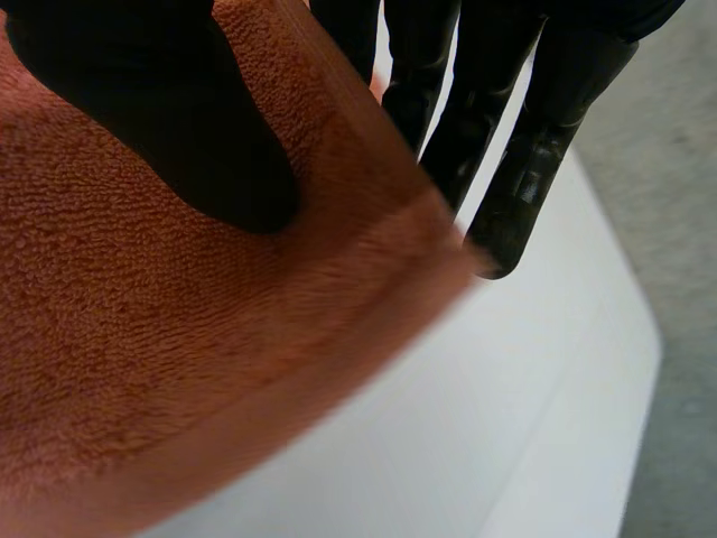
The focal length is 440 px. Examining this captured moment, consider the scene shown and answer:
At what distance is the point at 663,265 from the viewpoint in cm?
55.5

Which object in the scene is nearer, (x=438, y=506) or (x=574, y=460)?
(x=438, y=506)

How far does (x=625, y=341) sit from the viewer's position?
0.48 m

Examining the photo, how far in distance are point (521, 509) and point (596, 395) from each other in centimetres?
16.4

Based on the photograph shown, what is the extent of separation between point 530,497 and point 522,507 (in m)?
0.01

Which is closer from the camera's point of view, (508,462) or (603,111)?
(508,462)

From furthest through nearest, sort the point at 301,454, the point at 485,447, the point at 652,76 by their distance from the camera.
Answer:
the point at 652,76
the point at 485,447
the point at 301,454

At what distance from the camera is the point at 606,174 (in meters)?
0.56

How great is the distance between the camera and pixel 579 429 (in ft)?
1.17

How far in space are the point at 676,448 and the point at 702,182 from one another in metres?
0.38

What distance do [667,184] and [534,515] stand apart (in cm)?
43.6

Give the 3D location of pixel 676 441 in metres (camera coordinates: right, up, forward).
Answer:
(0.457, -0.250, 0.621)

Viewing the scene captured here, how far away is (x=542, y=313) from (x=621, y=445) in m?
0.16

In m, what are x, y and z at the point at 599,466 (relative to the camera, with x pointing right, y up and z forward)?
(0.205, -0.169, 0.366)

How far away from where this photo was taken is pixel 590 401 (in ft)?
1.26

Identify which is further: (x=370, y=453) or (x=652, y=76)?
(x=652, y=76)

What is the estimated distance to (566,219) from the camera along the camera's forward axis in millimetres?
473

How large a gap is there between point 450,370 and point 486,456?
2.26 inches

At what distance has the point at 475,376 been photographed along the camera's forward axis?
11.04 inches

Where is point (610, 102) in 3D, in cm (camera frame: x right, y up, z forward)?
(31.0, 19.8, 53.1)

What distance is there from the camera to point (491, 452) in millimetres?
271

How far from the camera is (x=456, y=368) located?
10.67 inches

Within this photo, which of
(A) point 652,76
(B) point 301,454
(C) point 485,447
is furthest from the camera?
(A) point 652,76
